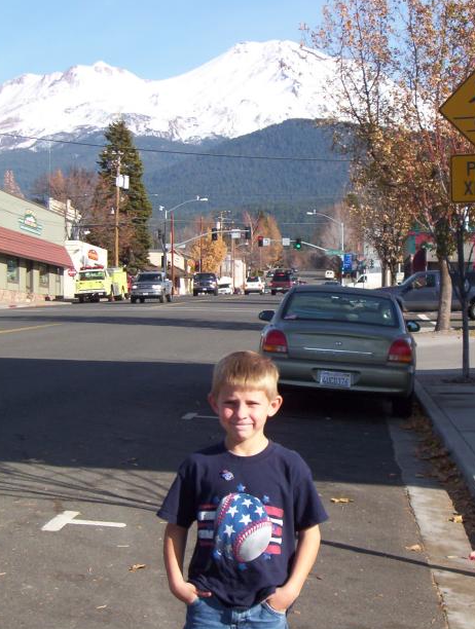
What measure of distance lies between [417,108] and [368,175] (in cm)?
520

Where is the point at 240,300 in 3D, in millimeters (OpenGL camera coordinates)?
(154, 832, -59247)

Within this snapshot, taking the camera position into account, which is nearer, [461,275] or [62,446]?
[62,446]

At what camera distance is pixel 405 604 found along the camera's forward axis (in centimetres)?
535

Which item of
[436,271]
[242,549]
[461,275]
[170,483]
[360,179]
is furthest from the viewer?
[436,271]

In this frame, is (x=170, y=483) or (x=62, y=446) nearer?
(x=170, y=483)

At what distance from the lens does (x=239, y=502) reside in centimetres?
319

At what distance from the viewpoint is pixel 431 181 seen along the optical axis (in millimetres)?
17134

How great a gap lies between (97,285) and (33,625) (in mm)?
55803

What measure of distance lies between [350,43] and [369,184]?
4.18m

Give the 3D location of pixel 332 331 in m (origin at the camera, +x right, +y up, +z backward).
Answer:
(1.09, -0.20, -11.38)

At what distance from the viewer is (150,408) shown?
1204 cm

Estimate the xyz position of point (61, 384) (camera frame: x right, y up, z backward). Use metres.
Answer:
(-2.53, -1.01, -14.16)

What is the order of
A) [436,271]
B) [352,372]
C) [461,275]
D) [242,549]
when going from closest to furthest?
[242,549], [352,372], [461,275], [436,271]

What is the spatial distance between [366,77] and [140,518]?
767 inches

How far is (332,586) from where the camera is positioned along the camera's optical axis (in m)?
5.61

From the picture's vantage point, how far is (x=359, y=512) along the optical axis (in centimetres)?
729

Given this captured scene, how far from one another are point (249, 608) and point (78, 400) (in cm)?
972

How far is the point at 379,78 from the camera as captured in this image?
2401 centimetres

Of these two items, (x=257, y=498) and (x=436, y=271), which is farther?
(x=436, y=271)

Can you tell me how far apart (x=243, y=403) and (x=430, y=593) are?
2.84 metres

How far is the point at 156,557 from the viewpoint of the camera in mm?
6015

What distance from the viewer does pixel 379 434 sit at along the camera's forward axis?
10814 millimetres
